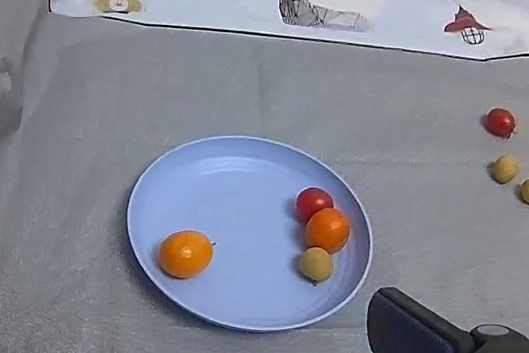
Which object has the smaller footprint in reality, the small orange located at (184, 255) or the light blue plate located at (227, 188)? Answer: small orange
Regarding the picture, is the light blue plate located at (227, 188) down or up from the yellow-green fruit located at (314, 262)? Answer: up
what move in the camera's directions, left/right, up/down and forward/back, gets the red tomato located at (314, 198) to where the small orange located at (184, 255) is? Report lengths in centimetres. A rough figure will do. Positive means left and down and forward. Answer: (11, 4, -5)
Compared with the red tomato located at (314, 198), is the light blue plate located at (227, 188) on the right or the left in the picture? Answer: left
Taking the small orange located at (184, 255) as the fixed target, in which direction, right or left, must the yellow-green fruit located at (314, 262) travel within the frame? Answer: left
